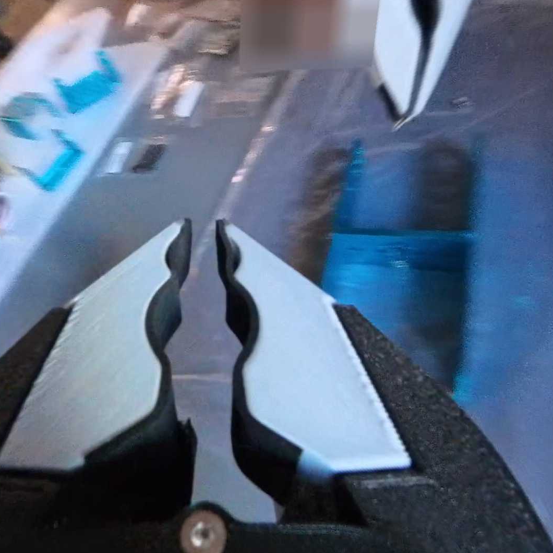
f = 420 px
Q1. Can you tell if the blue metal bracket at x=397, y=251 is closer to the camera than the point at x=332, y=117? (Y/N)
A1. Y.

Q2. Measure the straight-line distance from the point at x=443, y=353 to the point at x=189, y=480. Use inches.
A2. ~4.8 in.

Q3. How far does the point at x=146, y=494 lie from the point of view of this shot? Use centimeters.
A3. ~18.3 cm.

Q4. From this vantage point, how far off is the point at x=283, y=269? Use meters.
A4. ~0.109 m.

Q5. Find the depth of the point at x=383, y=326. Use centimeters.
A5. ~19.8 cm.

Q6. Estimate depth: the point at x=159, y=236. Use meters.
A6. ~0.117 m.

